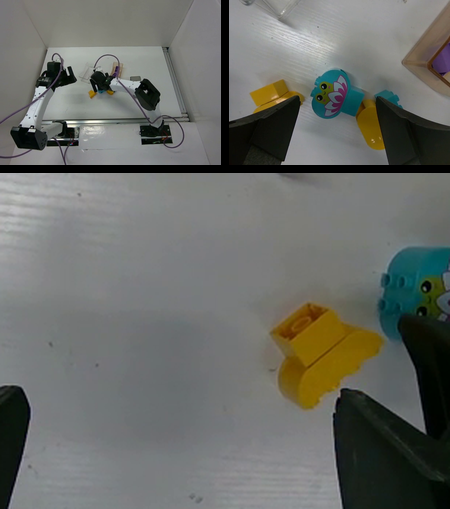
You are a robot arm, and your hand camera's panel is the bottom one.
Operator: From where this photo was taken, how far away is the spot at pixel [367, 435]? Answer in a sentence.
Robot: The camera sees the spot at pixel [367, 435] at a depth of 4.5 inches.
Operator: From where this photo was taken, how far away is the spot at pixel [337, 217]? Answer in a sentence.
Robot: The camera sees the spot at pixel [337, 217] at a depth of 13.9 inches.
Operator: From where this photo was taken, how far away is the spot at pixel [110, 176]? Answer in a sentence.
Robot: The camera sees the spot at pixel [110, 176] at a depth of 12.2 inches.
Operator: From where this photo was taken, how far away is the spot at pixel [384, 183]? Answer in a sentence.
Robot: The camera sees the spot at pixel [384, 183] at a depth of 14.1 inches.
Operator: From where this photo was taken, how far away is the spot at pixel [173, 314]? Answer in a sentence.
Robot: The camera sees the spot at pixel [173, 314] at a depth of 13.2 inches.
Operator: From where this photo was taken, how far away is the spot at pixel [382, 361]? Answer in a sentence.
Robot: The camera sees the spot at pixel [382, 361] at a depth of 15.0 inches.
